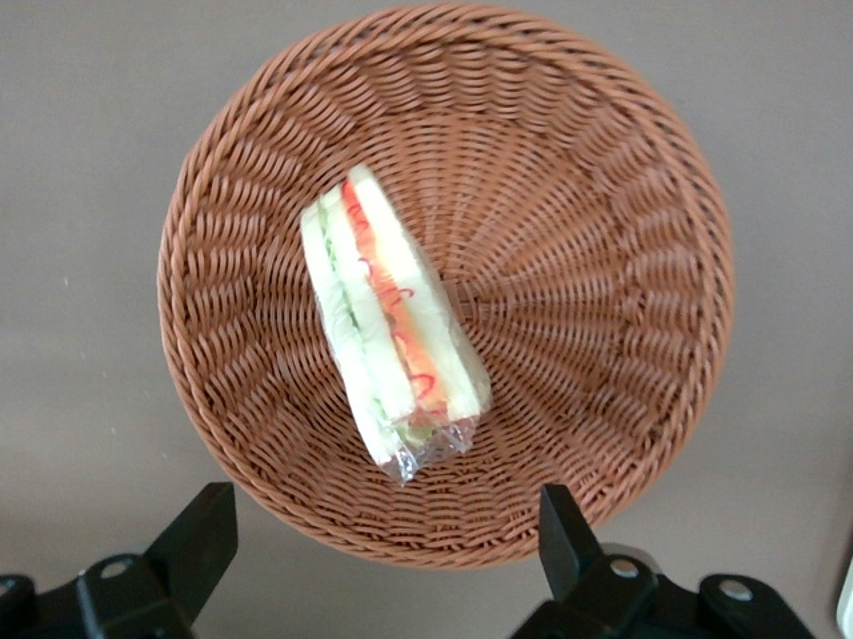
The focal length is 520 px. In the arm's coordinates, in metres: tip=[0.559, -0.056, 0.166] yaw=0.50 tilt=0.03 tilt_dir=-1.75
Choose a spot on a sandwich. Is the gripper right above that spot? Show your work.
Sandwich: at (385, 326)
Going straight down, the gripper lands at: (399, 446)
Offset right in the picture ≈ -0.007 m
Offset up in the picture ≈ 0.041 m
Picture right, in the arm's axes = (cos(yaw), sin(yaw)) = (cos(0.50), sin(0.50)) = (0.878, 0.479)
Picture up, in the arm's axes = (-sin(yaw), cos(yaw)) = (-0.479, 0.878)
Move = offset right × picture right + offset up × picture up = -0.007 × (0.878, 0.479) + 0.041 × (-0.479, 0.878) = (-0.026, 0.033) m
Target = tip + move = (0.559, -0.056) + (-0.026, 0.033) = (0.533, -0.023) m
Distance to move = √((-0.026)² + 0.033²) = 0.042 m
Lined up (within 0.02 m)? 0.042 ≥ 0.02, so no
